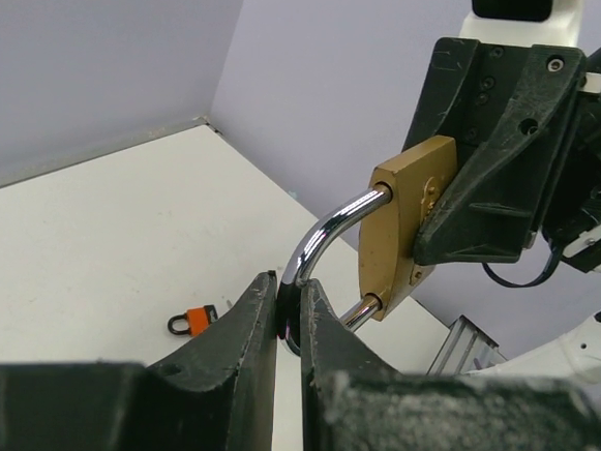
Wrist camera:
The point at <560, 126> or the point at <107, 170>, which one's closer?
the point at <560, 126>
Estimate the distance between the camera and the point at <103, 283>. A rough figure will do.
0.66m
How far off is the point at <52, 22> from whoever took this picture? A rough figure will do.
0.64m
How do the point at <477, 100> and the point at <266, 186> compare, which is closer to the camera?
the point at <477, 100>
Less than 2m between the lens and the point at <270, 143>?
yes
